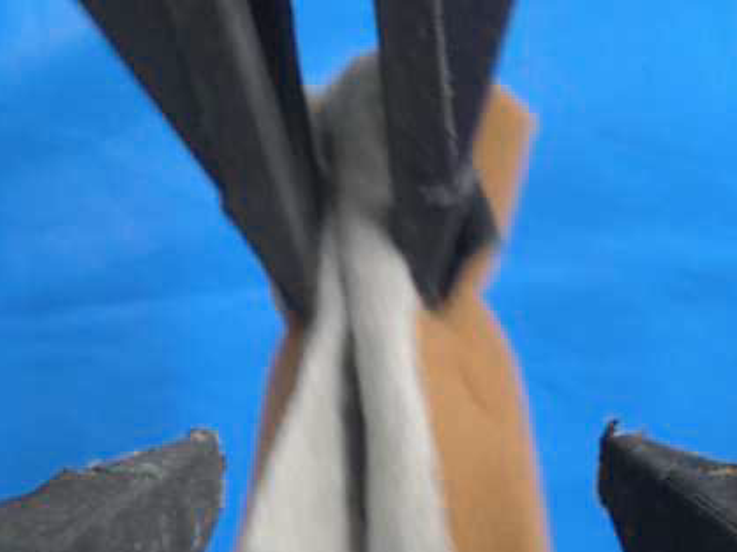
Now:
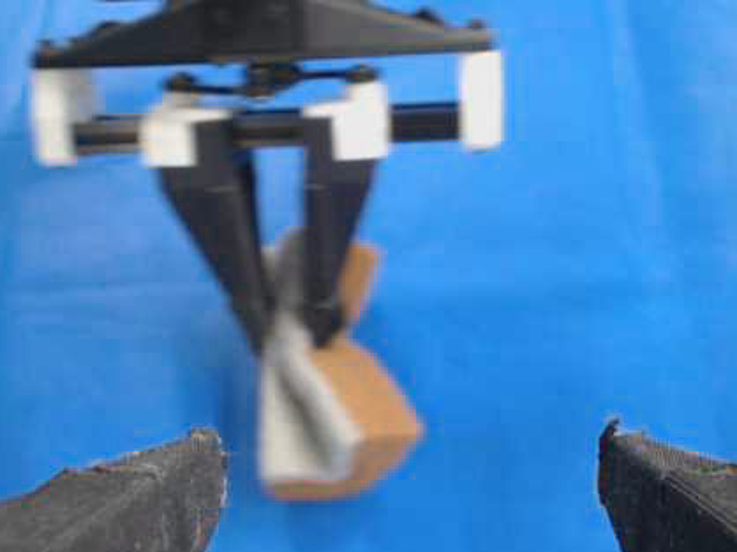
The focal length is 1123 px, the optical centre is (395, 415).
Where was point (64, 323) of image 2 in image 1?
[69, 352]
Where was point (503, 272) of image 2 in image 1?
[589, 261]
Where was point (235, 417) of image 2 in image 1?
hidden
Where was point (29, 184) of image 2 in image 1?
[12, 170]
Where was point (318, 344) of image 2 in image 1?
moved
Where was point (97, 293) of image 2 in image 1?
[104, 311]
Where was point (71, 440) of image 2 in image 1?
hidden
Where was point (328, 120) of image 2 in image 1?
moved
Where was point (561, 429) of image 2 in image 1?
hidden
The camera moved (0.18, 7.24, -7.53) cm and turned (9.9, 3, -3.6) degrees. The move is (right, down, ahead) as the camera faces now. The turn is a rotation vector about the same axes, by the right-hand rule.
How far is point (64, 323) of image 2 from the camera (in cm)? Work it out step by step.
Same point in image 1: (69, 352)
Lens distortion: small
Corrected for the turn = (69, 352) rotated by (-9.9, -3, 3.6) degrees = (1, 524)
Disparity in y = 524 − 323 = 201 px
Pixels from centre = 524 − 415 = 109 px
Depth = (focal length × move down − pixels from centre × move ahead) ÷ disparity = (1123 × 7.24 − 109 × (-7.53)) ÷ 201 = (8130.52 − (-820.77)) ÷ 201 = 8951.29 ÷ 201 = 44.5 cm
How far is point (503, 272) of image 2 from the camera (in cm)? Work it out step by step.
Same point in image 1: (589, 261)
Lens distortion: small
Corrected for the turn = (589, 261) rotated by (-9.9, -3, 3.6) degrees = (531, 467)
Disparity in y = 467 − 272 = 195 px
Pixels from centre = 467 − 415 = 52 px
Depth = (focal length × move down − pixels from centre × move ahead) ÷ disparity = (1123 × 7.24 − 52 × (-7.53)) ÷ 195 = (8130.52 − (-391.56)) ÷ 195 = 8522.08 ÷ 195 = 43.7 cm
